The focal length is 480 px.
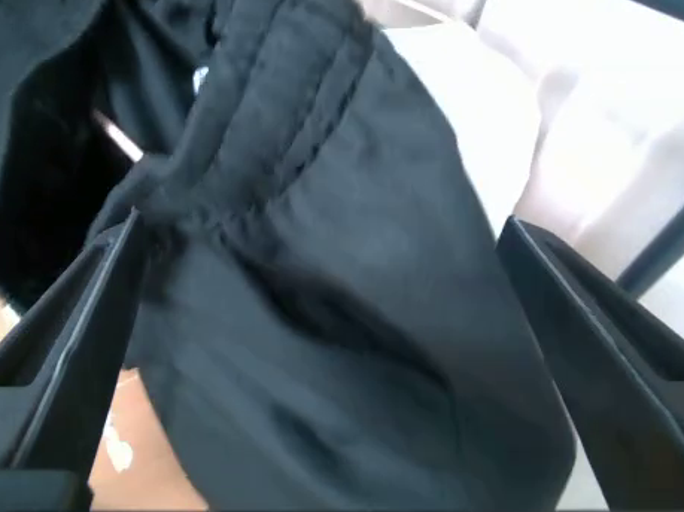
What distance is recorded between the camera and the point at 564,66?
2.244 feet

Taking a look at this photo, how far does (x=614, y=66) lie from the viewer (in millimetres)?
649

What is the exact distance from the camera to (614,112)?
2.215 ft

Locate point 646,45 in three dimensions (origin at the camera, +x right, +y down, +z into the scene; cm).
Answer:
(36.5, -25.5, 61.7)

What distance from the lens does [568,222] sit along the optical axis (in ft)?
2.594

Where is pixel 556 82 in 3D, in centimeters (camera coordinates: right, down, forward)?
(29.6, -24.1, 69.9)

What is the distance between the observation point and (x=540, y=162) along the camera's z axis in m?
0.762

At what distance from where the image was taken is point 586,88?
2.233ft

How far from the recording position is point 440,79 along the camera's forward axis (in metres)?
0.496

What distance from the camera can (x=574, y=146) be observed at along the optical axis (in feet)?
2.391

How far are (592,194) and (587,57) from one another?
0.641 feet

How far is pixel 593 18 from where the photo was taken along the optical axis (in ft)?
2.096

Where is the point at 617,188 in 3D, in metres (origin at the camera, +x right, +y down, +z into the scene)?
(0.386, -0.096, 0.717)
